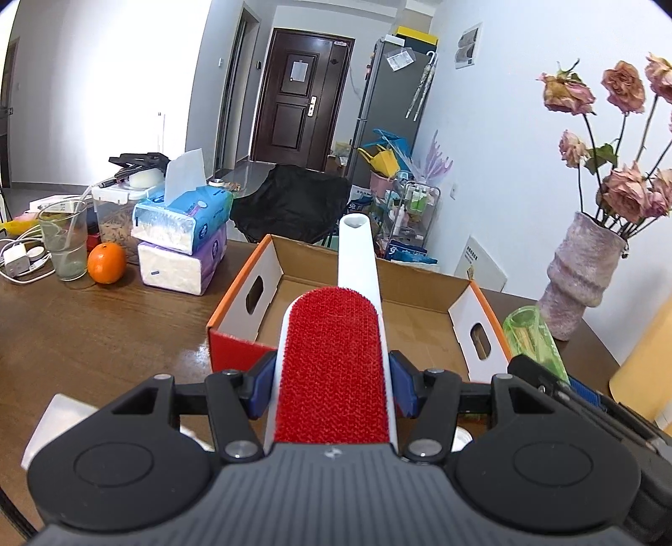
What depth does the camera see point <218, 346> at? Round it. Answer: around 27 cm
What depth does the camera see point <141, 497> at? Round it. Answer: around 4 cm
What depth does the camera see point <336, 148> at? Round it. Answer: around 421 cm
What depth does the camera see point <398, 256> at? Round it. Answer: around 187 cm
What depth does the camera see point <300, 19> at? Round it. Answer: around 325 cm
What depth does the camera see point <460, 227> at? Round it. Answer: around 158 cm
